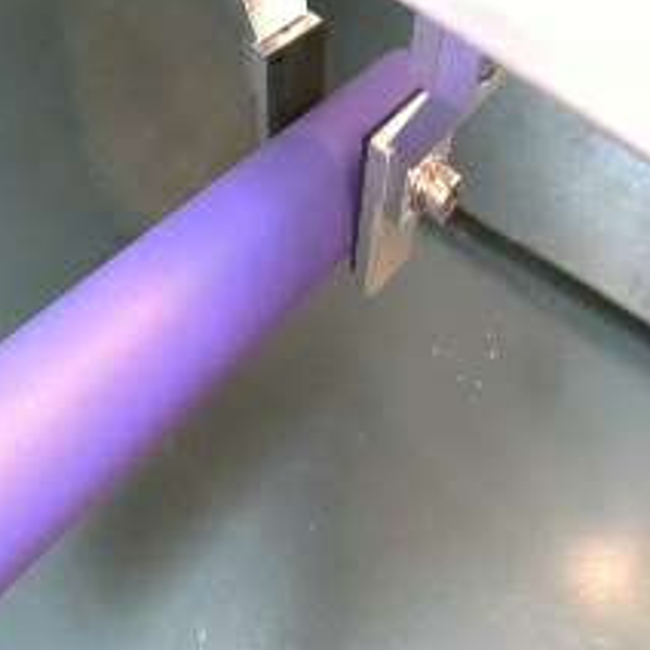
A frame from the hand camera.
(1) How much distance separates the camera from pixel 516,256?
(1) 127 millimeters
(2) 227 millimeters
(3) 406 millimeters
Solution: (2) 227 millimeters
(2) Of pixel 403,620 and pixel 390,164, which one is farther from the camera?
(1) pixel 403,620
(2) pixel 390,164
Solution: (1) pixel 403,620
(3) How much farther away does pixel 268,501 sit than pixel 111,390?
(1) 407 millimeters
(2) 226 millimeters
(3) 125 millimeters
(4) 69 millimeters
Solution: (4) 69 millimeters
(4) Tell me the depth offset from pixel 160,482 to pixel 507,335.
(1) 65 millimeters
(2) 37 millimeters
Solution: (2) 37 millimeters
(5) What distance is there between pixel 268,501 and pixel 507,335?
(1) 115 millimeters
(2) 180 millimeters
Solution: (1) 115 millimeters
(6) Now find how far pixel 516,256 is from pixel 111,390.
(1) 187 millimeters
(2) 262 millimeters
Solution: (1) 187 millimeters
